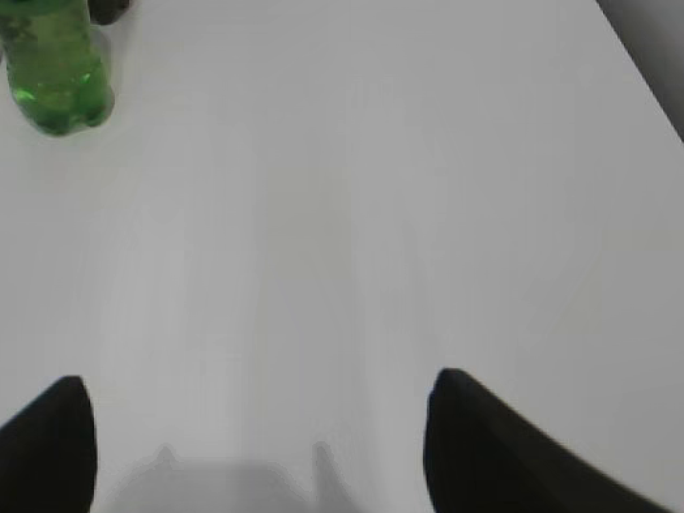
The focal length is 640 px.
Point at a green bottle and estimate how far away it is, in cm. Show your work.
Pixel: (56, 72)
Opposite edges: (8, 72), (94, 47)
Size in the image = sqrt((94 - 8)^2 + (72 - 47)^2) = 90 px
True size ≈ 5.2 cm
Depth = focal length * true size / size in the image = 640 * 5.2 / 90 = 37.0 cm
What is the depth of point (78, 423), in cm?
11.0
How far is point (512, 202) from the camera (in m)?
0.371
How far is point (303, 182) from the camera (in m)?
0.382
